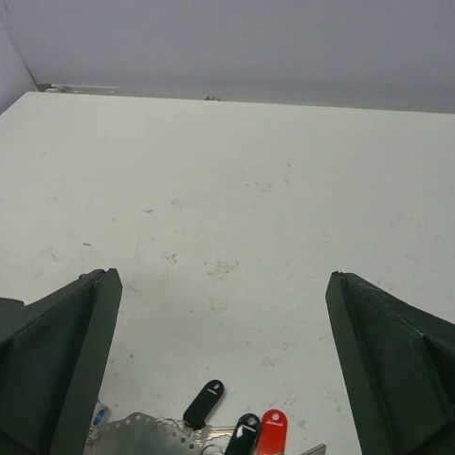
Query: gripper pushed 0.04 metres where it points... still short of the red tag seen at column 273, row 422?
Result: No.
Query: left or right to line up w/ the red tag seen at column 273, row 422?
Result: Right.
